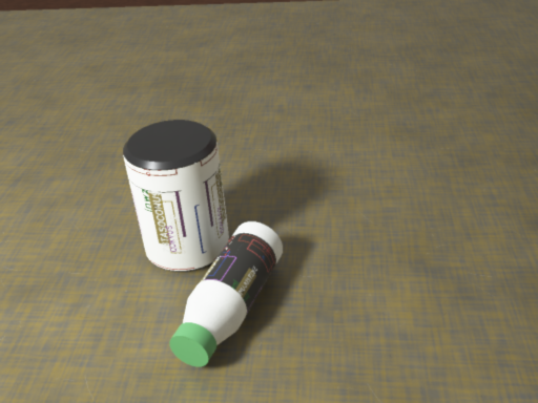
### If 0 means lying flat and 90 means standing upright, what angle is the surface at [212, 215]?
90°

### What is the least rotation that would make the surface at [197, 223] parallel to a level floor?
90°

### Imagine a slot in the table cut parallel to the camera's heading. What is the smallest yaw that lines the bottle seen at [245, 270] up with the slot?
25°

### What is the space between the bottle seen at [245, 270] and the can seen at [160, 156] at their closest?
1.1 cm

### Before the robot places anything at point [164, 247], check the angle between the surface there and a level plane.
90°

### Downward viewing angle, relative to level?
36°

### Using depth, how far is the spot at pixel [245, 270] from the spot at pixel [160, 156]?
10.7 cm

